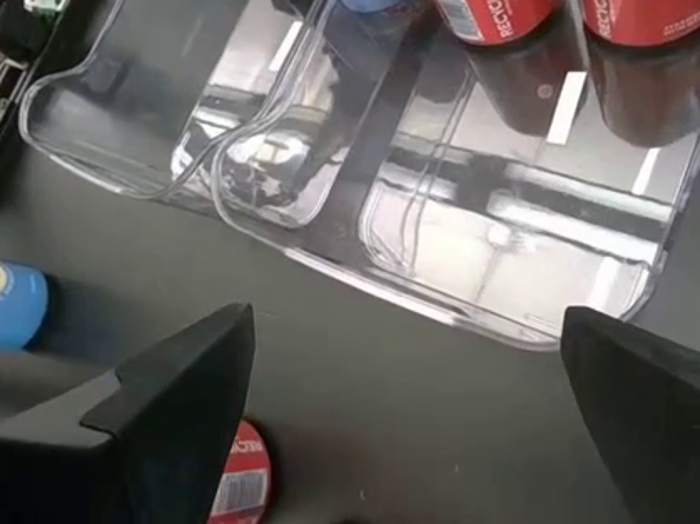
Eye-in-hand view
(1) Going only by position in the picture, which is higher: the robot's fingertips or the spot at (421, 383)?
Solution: the robot's fingertips
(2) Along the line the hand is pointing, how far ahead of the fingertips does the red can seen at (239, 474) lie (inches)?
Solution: 4.3 inches
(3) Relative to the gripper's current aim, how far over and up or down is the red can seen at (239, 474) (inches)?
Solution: left: 2.7 inches, down: 6.0 inches
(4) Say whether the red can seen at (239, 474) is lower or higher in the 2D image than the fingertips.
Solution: lower
